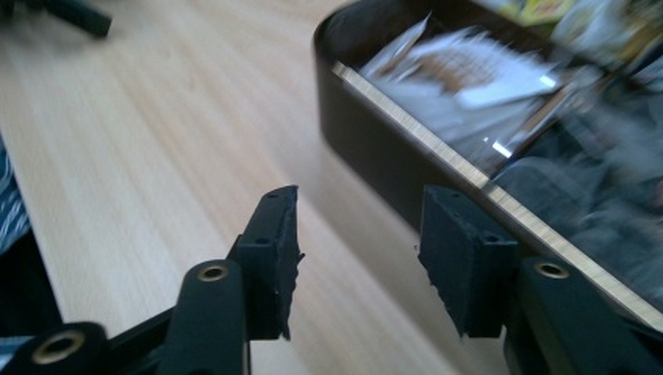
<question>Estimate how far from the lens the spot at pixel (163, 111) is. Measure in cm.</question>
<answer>Roughly 24.5 centimetres from the viewpoint.</answer>
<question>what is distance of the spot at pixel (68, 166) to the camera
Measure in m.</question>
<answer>Its depth is about 0.220 metres.</answer>
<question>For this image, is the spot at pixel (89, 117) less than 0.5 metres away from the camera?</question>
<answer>yep</answer>
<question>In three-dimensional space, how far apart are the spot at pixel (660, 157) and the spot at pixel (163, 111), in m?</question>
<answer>Around 0.283 metres.</answer>
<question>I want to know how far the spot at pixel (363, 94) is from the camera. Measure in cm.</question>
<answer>Somewhere near 16.0 centimetres.</answer>
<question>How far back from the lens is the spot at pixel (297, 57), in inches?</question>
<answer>It's 10.8 inches away.</answer>
